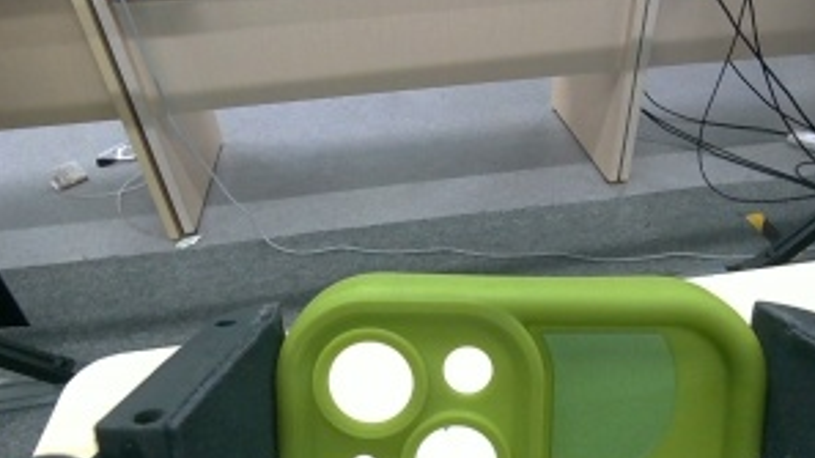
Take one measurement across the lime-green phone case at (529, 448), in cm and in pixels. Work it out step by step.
Physical span ≈ 6.6 cm
Endpoints: (281, 448), (758, 448)
Span in the image = 758 - 281 = 477 px
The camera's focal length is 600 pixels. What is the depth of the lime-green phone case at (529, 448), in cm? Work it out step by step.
Distance from the camera = focal length · physical span / span in the image = 600 · 6.6 / 477 = 8.3 cm
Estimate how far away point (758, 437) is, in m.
0.08
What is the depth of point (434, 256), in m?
1.46
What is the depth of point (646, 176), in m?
1.71
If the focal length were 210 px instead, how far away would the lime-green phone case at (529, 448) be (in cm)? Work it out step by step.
Distance from the camera = focal length · physical span / span in the image = 210 · 6.6 / 477 = 2.9 cm
